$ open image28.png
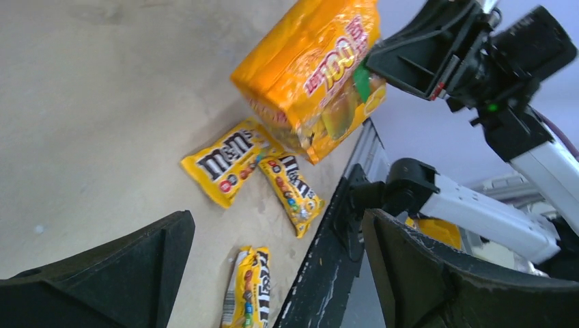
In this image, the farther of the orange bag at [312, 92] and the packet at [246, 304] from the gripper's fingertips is the packet.
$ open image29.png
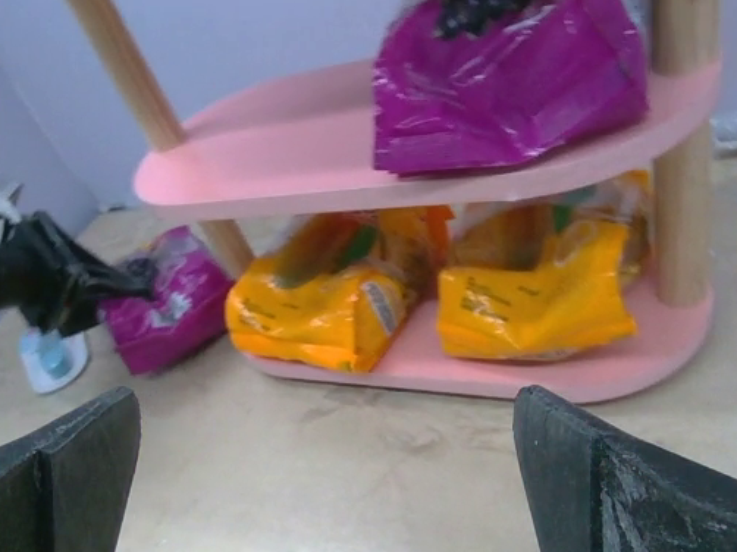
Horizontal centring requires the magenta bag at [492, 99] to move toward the left.
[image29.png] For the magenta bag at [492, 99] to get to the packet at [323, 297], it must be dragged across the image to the left.
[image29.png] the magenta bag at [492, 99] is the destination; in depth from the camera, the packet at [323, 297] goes closer
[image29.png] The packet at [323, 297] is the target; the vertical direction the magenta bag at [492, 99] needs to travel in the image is down.
